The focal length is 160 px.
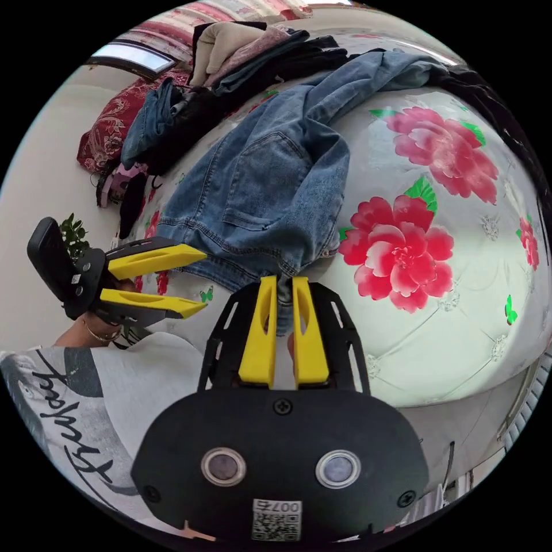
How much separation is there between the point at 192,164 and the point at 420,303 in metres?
0.64

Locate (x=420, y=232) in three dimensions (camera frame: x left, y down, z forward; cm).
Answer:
(-17.0, -5.9, 14.3)

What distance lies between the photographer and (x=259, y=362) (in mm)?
65

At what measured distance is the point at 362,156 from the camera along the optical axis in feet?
0.57

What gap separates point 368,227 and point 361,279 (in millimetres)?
65

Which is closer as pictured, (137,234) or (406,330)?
(406,330)

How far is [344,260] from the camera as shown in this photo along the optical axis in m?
0.19

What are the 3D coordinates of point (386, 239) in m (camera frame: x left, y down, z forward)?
(-0.129, -0.051, 0.164)

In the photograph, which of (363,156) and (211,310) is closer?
(363,156)

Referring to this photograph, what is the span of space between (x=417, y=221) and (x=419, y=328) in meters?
0.13

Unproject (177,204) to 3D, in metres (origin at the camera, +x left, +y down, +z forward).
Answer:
(0.195, -0.148, 0.256)

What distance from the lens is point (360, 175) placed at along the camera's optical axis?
0.18 m

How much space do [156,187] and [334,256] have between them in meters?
0.81

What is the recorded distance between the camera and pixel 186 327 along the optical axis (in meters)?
0.32

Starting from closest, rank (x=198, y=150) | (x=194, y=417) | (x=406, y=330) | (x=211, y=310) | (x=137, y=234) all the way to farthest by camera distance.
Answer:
1. (x=194, y=417)
2. (x=406, y=330)
3. (x=211, y=310)
4. (x=198, y=150)
5. (x=137, y=234)

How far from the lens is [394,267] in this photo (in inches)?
6.27

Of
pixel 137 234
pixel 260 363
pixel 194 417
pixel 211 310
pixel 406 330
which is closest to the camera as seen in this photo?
pixel 194 417

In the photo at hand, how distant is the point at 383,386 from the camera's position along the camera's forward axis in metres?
0.15

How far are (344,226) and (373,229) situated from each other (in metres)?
0.04

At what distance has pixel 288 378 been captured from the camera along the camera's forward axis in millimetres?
200

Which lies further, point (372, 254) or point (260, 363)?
point (372, 254)

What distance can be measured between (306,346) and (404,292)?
15.6cm

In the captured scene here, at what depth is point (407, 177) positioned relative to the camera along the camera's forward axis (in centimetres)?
14.5
